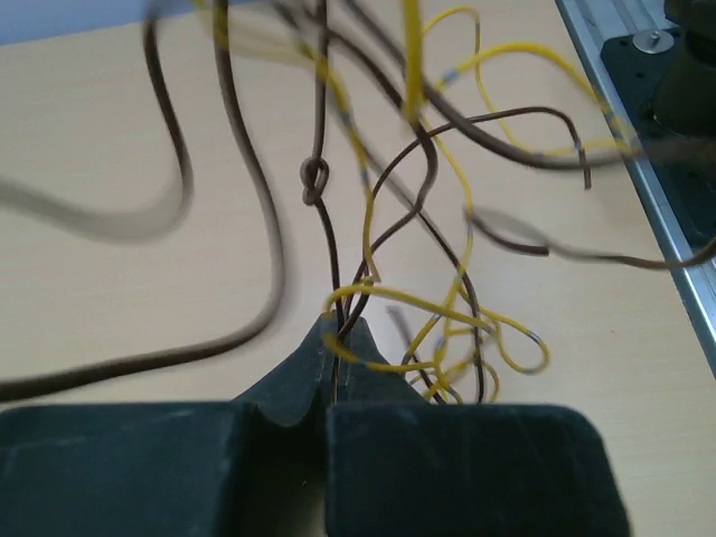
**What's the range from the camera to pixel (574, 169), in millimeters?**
approx. 307 millimeters

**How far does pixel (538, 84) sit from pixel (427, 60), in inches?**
approx. 3.8 inches

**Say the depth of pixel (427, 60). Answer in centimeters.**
approx. 38.0 centimeters

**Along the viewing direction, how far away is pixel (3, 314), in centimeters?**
approx. 32.0 centimeters

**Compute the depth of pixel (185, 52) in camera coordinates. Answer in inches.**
approx. 17.2 inches

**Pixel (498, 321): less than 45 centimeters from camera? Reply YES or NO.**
YES

